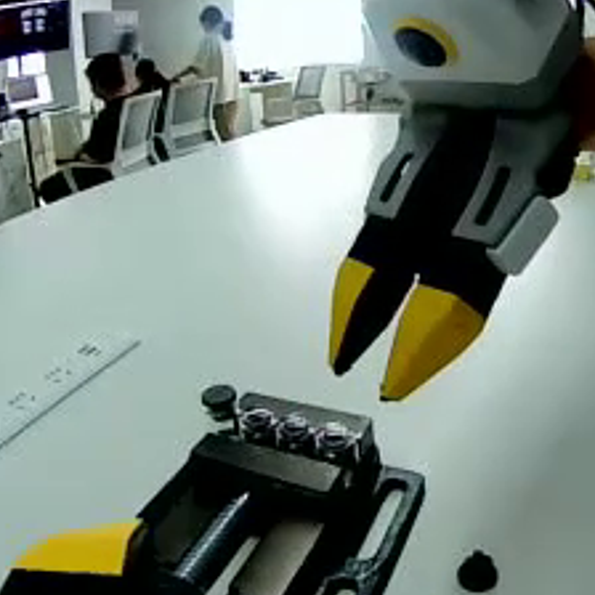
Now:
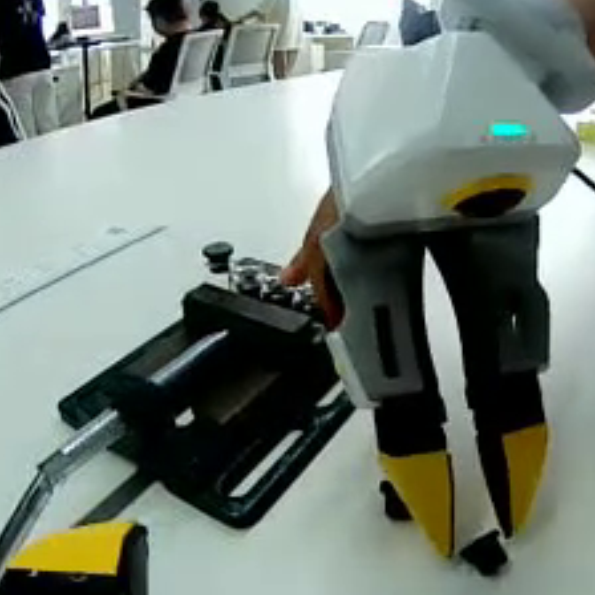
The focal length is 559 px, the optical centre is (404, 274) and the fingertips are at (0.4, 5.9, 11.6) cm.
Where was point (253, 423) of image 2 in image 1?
out of view
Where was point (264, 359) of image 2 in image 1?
[294, 519]
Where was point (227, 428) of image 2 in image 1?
out of view
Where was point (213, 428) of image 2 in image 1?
out of view
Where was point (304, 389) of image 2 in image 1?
[342, 541]
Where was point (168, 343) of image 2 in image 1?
[184, 512]
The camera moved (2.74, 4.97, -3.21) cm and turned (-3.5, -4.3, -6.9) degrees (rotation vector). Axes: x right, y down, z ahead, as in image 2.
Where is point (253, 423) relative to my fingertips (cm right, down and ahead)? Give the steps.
Same point in image 1: out of view, so can't triangulate
Depth by eye ≈ 25.6 cm
Right of the camera ≈ -7.3 cm
Down from the camera ≈ 7.2 cm
Offset = (right, down, depth) − fingertips = (-7.3, 7.2, 25.6) − (0.4, 5.9, 11.6) = (-7.7, 1.3, 14.0) cm
Between the fingers? no
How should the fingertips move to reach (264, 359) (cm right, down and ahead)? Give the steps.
Same point in image 1: (294, 519)
Lens distortion: too large to triangulate
Depth by eye ≈ 28.6 cm
Right of the camera ≈ -7.4 cm
Down from the camera ≈ 4.5 cm
Offset = (right, down, depth) − fingertips = (-7.4, 4.5, 28.6) − (0.4, 5.9, 11.6) = (-7.8, -1.4, 17.0) cm
Between the fingers? no
